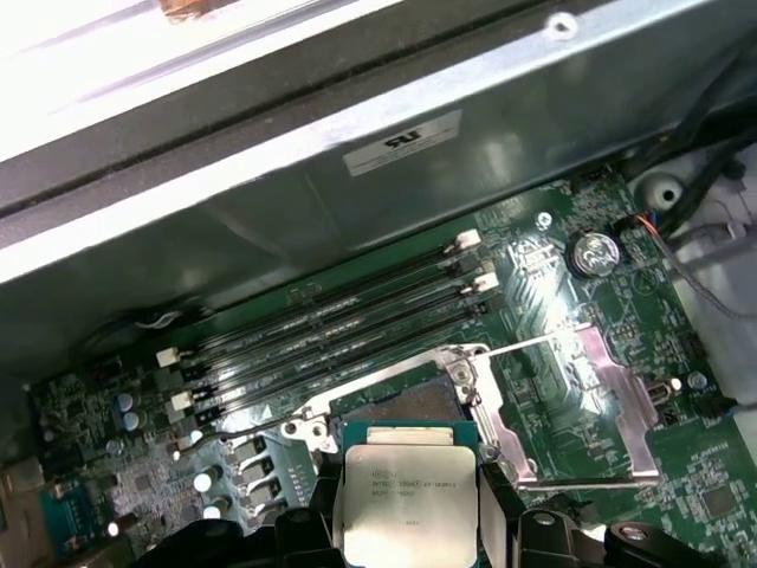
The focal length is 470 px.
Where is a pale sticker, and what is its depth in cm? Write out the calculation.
Pixel: (438, 130)
Opposite edges: (346, 166), (460, 121)
Apparent size = √((460 - 346)² + (166 - 121)²) = 123 px
Real size ≈ 3.0 cm
Distance = focal length · real size / apparent size = 470 · 3.0 / 123 = 11.5 cm
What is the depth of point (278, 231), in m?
0.145
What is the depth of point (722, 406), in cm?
19.8
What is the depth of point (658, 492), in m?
0.210
